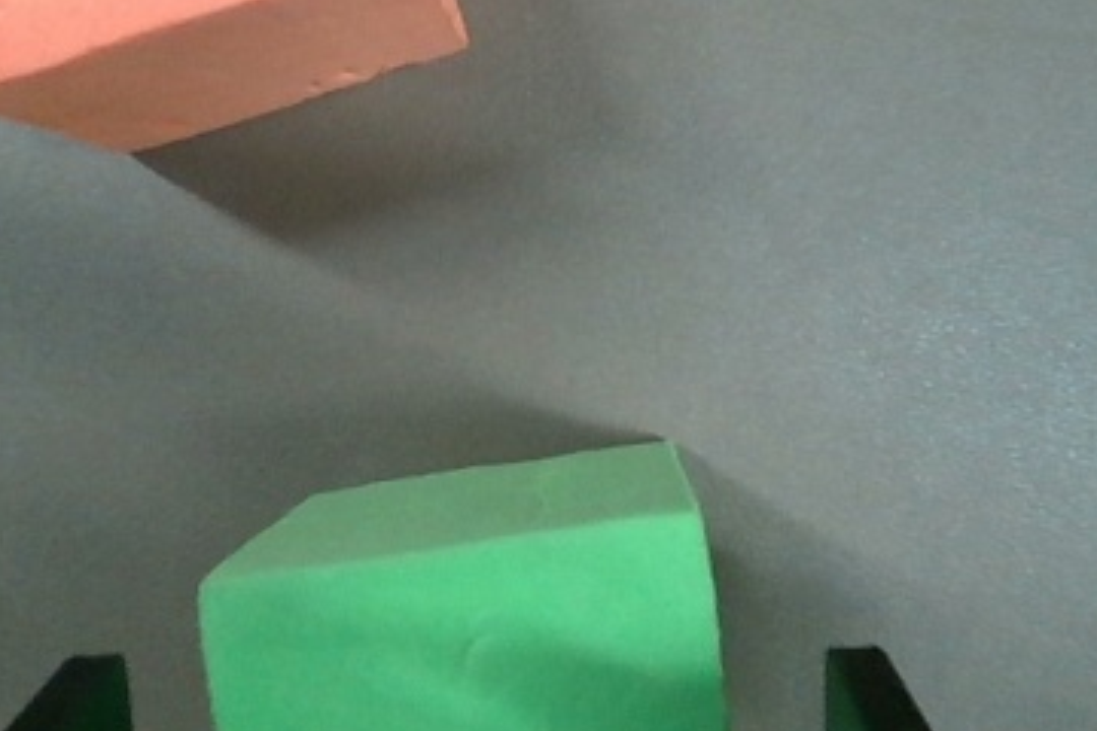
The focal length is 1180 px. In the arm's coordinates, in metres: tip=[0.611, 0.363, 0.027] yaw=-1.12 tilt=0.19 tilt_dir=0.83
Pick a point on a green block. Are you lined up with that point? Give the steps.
Green block: at (467, 662)
Spot straight below the gripper: (480, 671)
Offset right in the image ≈ 0.003 m
Offset up in the image ≈ 0.010 m
Image right, in the arm's axes = (cos(yaw), sin(yaw)) = (cos(-1.12), sin(-1.12)) = (0.436, -0.900)
Image up, in the arm's axes = (-sin(yaw), cos(yaw)) = (0.900, 0.436)
Move = offset right * image right + offset up * image up = 0.003 * (0.436, -0.900) + 0.010 * (0.900, 0.436) = (0.010, 0.002) m
Target = tip + move = (0.611, 0.363) + (0.010, 0.002) = (0.621, 0.365) m
Length of the move = sqrt(0.010^2 + 0.002^2) = 0.010 m
Lined up (within 0.02 m)? 0.010 < 0.02, so yes
